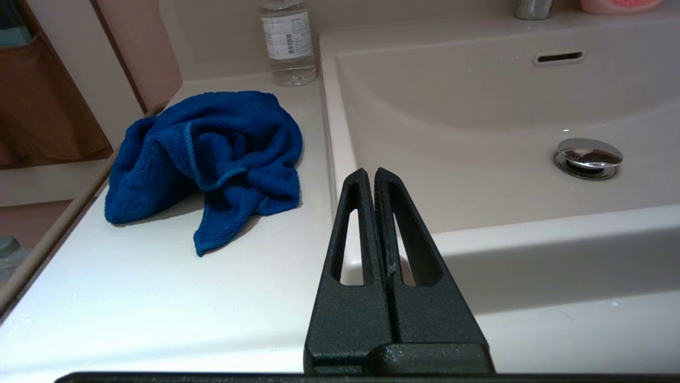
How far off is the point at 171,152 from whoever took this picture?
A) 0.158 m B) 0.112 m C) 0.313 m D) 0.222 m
D
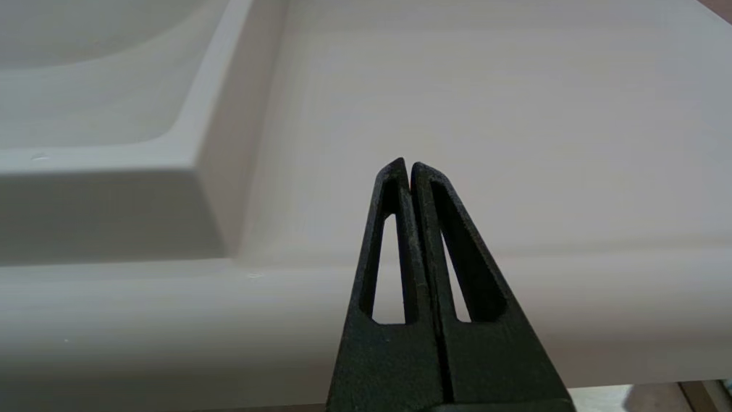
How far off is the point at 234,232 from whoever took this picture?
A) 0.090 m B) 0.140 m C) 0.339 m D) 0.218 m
D
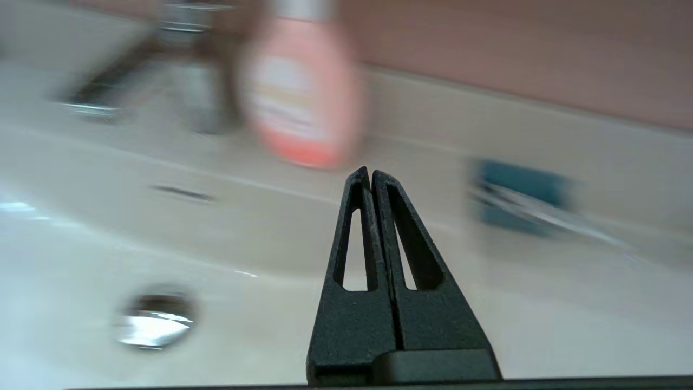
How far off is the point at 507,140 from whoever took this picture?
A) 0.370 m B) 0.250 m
A
